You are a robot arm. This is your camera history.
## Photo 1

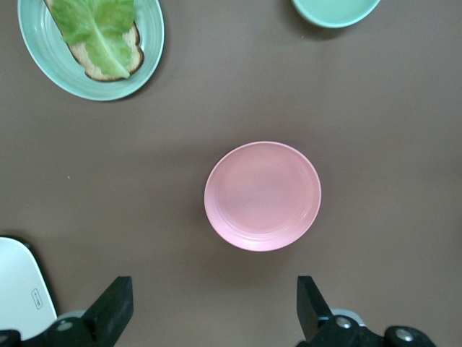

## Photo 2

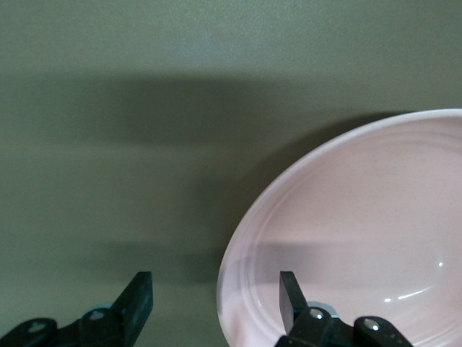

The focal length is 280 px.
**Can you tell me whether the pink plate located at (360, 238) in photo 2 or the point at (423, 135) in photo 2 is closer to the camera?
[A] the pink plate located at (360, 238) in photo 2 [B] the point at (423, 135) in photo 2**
[B] the point at (423, 135) in photo 2

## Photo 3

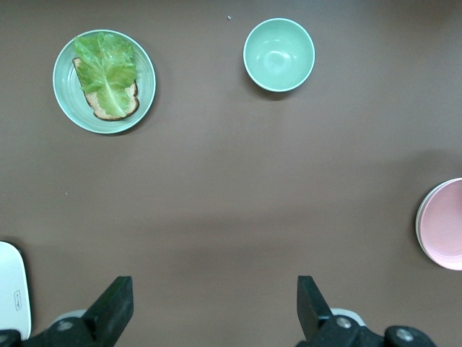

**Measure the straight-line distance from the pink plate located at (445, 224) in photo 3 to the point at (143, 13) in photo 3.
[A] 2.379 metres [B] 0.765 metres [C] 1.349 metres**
[B] 0.765 metres

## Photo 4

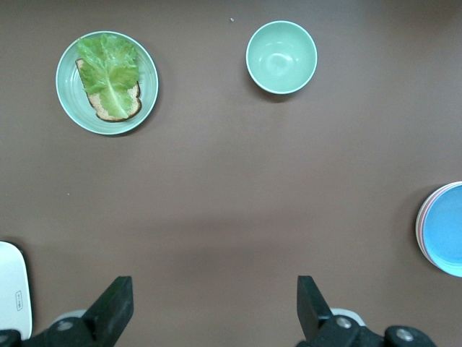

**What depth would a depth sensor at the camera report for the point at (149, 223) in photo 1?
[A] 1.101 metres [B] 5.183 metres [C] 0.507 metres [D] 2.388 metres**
[C] 0.507 metres

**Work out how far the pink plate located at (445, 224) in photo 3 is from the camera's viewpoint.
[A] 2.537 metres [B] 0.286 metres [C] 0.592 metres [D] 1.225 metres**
[C] 0.592 metres

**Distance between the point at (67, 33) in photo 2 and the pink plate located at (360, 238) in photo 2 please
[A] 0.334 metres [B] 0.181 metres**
[B] 0.181 metres

